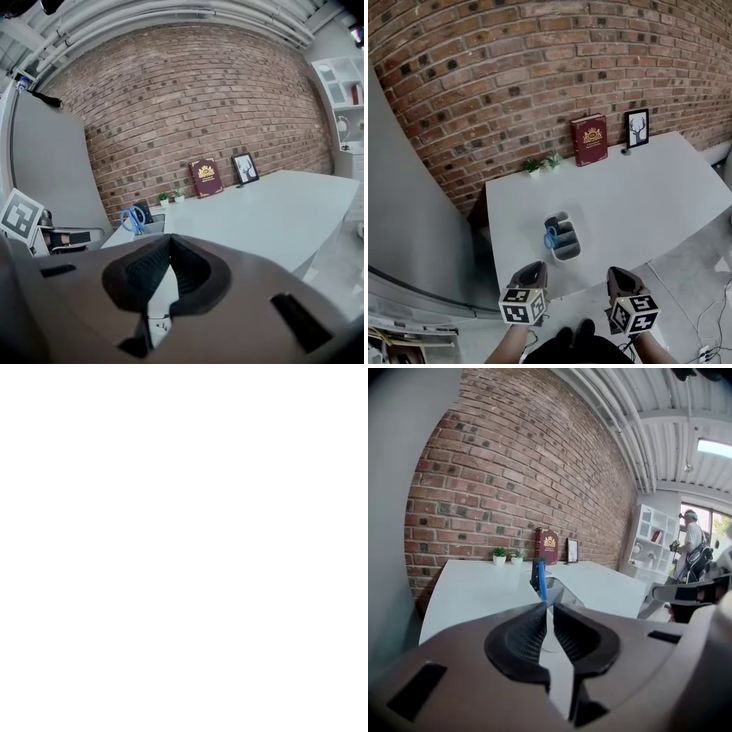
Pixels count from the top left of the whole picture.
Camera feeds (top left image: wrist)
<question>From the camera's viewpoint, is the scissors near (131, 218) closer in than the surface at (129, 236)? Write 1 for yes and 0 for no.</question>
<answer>1</answer>
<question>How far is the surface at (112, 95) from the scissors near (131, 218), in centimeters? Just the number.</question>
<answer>91.7</answer>
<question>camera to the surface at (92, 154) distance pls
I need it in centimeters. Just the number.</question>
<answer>63.9</answer>
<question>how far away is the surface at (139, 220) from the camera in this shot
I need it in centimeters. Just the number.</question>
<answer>29.8</answer>
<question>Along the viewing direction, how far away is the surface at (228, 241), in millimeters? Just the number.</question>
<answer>276</answer>
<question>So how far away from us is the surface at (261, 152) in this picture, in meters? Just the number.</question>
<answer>0.742</answer>
